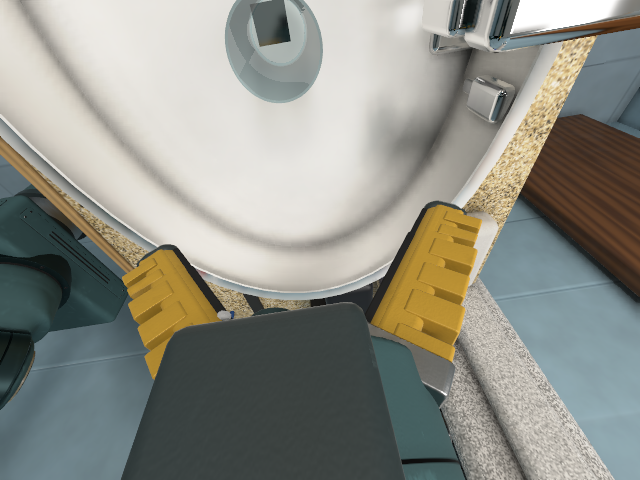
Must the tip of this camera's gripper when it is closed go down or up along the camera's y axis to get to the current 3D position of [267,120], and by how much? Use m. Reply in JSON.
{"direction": "up", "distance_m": 0.161}

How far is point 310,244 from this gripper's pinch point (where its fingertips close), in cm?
38.1

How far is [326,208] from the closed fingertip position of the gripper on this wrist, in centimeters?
32.8

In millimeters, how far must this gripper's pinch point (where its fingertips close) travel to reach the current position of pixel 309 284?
326

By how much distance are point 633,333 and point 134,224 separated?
3.614 feet

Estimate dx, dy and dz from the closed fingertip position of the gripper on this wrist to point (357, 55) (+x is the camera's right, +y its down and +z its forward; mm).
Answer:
(52, -218, 171)

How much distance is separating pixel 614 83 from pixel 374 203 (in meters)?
1.679

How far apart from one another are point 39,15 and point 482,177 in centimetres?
48.4

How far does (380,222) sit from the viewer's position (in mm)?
461

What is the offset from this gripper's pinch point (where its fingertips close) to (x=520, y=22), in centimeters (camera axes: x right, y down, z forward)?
(11.1, -11.4, 0.2)

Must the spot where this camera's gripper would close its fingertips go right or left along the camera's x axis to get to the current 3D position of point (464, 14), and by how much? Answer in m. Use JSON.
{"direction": "right", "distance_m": 0.093}

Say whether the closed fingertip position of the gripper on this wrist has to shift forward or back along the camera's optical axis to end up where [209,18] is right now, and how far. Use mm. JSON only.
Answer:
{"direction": "forward", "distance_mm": 137}

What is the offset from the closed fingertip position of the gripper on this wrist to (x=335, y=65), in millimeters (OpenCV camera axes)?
(27, -209, 176)

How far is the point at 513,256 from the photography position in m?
0.860

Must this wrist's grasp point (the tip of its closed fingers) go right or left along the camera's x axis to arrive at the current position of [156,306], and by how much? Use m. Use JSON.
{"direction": "left", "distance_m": 0.051}

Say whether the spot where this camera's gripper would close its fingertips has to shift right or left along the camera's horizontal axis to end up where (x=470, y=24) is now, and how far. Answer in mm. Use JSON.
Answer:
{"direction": "right", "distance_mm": 97}

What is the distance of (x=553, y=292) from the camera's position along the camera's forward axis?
0.754 metres

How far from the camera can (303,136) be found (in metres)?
0.361

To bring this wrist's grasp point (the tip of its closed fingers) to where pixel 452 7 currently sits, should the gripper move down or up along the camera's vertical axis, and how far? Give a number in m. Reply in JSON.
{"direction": "up", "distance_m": 0.139}

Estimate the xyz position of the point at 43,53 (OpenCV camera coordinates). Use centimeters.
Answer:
(-28.1, -19.0, 26.3)
